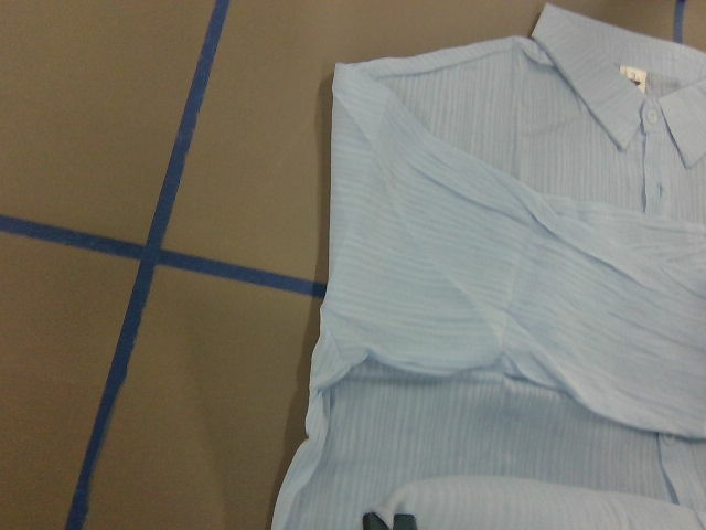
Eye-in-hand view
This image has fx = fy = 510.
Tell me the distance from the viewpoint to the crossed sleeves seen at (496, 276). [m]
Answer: 0.368
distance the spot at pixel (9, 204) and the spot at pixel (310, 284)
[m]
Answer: 0.190
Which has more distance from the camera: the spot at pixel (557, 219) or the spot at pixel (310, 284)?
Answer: spot at pixel (557, 219)
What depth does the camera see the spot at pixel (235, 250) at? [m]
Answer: 0.334
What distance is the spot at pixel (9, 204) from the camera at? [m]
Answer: 0.311
